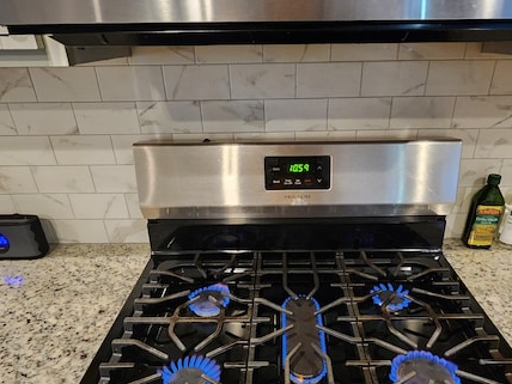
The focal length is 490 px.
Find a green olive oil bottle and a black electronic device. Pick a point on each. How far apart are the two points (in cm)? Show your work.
Green olive oil bottle: pixel (485, 214), depth ≈ 115.7 cm
Black electronic device: pixel (2, 236), depth ≈ 116.5 cm
Gap across the image ≈ 114.1 cm
Depth gap = 116.5 - 115.7 = 0.8 cm
Distance = sqrt(gap across the image^2 + depth gap^2) = sqrt(114.1^2 + 0.8^2) = 114.1 cm
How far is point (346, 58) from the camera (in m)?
1.046
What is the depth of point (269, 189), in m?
1.085
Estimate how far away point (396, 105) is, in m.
1.095
